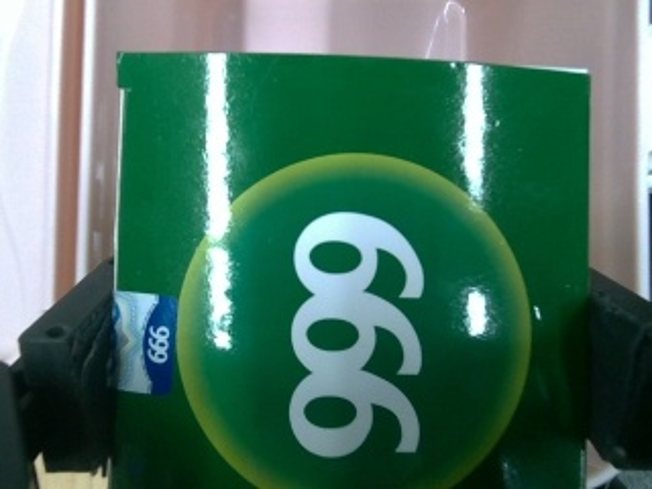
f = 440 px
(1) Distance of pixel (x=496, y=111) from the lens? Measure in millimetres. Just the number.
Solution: 74
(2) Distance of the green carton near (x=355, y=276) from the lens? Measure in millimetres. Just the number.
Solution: 72
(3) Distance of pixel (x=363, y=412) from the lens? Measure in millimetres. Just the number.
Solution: 72
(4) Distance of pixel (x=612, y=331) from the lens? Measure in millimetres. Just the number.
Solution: 73
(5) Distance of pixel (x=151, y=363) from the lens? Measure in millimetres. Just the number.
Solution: 71
